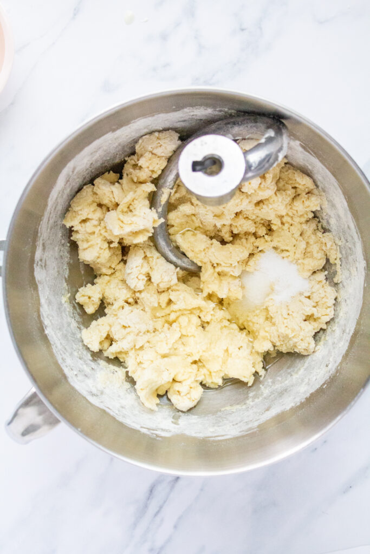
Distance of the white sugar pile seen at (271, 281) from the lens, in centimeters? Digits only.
44.0
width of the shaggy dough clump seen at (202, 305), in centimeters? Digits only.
17.4
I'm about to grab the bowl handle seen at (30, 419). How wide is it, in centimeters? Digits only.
2.8
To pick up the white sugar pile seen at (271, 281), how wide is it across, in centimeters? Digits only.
4.0
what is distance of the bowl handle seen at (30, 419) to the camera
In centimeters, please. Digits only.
38.2
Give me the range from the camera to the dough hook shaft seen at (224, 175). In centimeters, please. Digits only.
35.5
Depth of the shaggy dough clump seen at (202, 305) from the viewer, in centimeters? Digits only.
43.6
